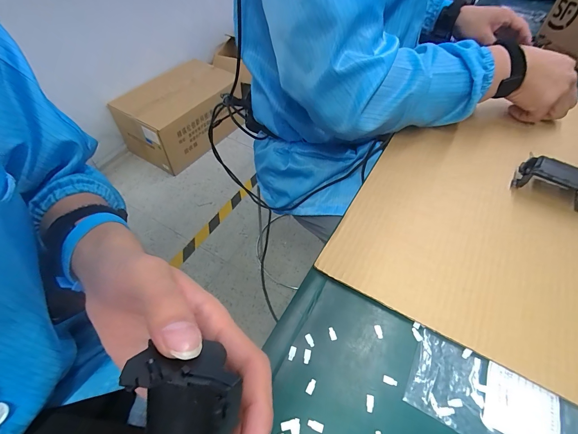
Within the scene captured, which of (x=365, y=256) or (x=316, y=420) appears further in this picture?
(x=365, y=256)

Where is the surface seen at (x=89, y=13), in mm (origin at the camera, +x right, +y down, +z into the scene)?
(-999, -1020, 1449)

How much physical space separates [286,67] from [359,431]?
0.39 metres

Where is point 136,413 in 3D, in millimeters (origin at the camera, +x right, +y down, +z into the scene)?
(-177, 228, 335)

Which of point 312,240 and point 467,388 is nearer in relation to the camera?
point 467,388

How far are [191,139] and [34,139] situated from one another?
1076 mm

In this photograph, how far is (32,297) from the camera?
0.22m

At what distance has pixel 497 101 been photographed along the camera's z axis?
17.93 inches

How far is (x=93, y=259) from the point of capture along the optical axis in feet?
0.69

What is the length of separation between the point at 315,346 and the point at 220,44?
163.3 cm

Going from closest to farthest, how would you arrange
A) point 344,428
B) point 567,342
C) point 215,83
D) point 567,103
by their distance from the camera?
point 344,428
point 567,342
point 567,103
point 215,83

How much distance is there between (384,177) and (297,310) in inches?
8.06

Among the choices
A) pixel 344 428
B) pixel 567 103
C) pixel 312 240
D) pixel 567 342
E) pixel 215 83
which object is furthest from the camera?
pixel 215 83

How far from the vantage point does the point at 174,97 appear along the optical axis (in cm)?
125.9

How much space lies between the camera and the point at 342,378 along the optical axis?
232mm

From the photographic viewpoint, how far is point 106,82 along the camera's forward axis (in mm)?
1549

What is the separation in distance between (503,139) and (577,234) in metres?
0.17

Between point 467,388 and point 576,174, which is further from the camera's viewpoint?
point 576,174

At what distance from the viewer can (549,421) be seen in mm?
214

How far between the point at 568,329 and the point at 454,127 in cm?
29.3

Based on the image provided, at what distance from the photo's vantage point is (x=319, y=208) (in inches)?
22.44

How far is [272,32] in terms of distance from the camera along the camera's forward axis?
373mm

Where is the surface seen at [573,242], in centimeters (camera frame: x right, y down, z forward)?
(30.8, 2.8, 31.3)
